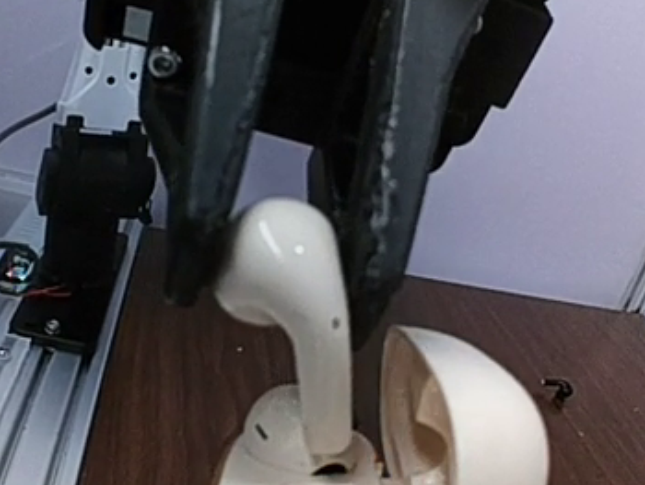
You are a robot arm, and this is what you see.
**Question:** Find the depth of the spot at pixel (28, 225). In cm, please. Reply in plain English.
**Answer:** The camera is separated from the spot at pixel (28, 225) by 58 cm.

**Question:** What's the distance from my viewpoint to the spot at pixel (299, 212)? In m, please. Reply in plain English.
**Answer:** Along the camera's viewing axis, the spot at pixel (299, 212) is 0.07 m out.

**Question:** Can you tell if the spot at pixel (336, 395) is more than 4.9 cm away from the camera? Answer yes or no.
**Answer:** yes

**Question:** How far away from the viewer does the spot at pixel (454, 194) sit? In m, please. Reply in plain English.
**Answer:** The spot at pixel (454, 194) appears at a camera distance of 0.77 m.

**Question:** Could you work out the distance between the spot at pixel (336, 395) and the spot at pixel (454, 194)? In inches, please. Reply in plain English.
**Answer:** Between the spot at pixel (336, 395) and the spot at pixel (454, 194), the distance is 28 in.

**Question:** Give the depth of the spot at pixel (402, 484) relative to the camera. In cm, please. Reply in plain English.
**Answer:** The depth of the spot at pixel (402, 484) is 8 cm.

